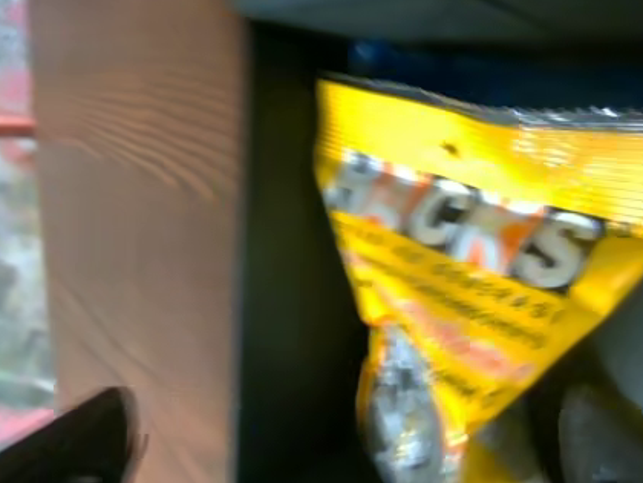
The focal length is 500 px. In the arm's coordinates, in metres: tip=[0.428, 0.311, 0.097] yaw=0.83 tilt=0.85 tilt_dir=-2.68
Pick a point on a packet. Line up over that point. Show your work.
Packet: at (505, 207)
Spot straight below the gripper: (571, 314)
Error right in the image ≈ 0.004 m
Error up in the image ≈ 0.039 m
Image right, in the arm's axes = (cos(yaw), sin(yaw)) = (cos(0.83), sin(0.83)) = (0.675, 0.738)
Image up, in the arm's axes = (-sin(yaw), cos(yaw)) = (-0.738, 0.675)
Move = error right × image right + error up × image up = 0.004 × (0.675, 0.738) + 0.039 × (-0.738, 0.675) = (-0.026, 0.029) m
New position = tip + move = (0.428, 0.311) + (-0.026, 0.029) = (0.402, 0.340) m
Distance to move = √((-0.026)² + 0.029²) = 0.039 m
Already lined up (within 0.02 m)? 0.039 ≥ 0.02, so no
